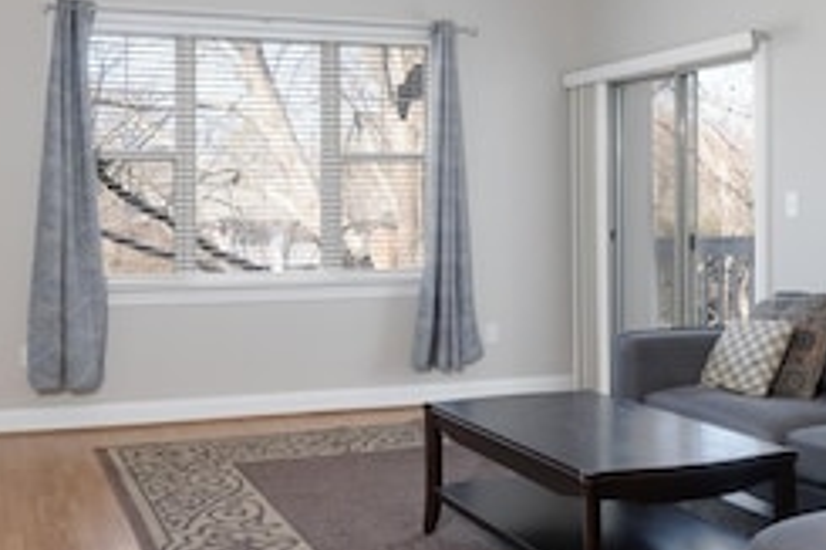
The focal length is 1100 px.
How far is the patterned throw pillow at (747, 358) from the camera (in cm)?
411.3
